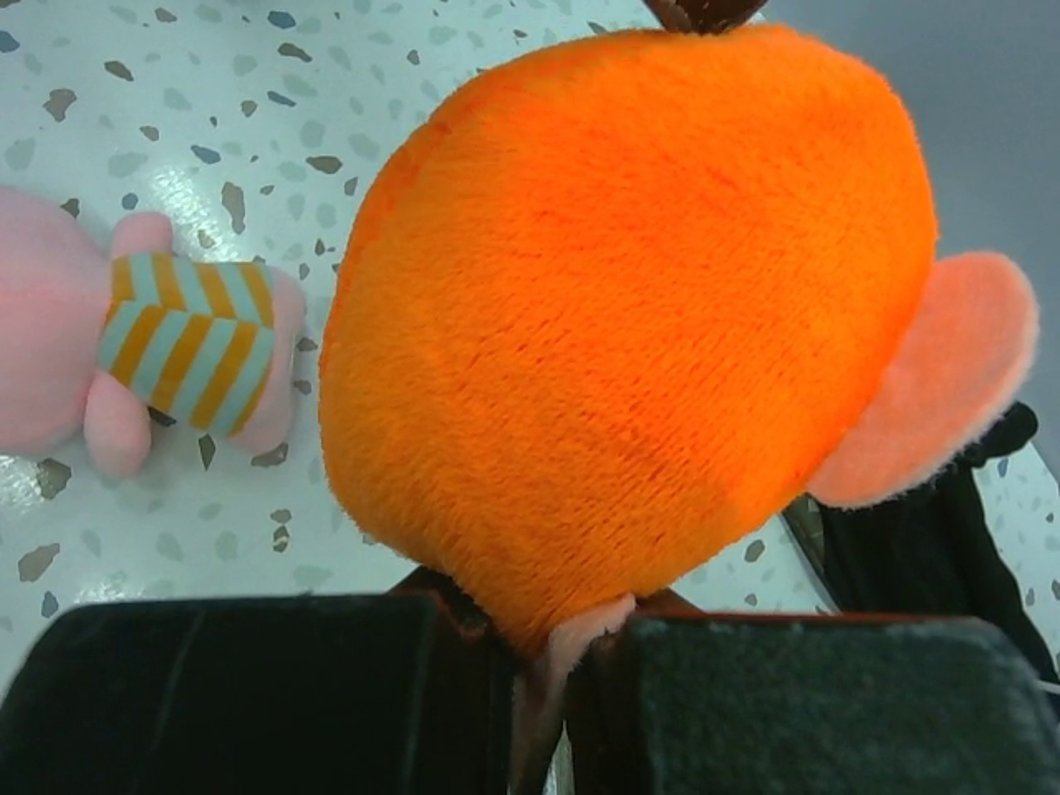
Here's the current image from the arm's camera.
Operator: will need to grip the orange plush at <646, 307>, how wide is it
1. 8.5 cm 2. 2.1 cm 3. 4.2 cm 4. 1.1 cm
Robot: 1
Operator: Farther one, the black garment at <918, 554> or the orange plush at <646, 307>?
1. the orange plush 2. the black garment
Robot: 2
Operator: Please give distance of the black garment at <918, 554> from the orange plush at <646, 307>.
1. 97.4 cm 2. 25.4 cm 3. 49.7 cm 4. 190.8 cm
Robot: 3
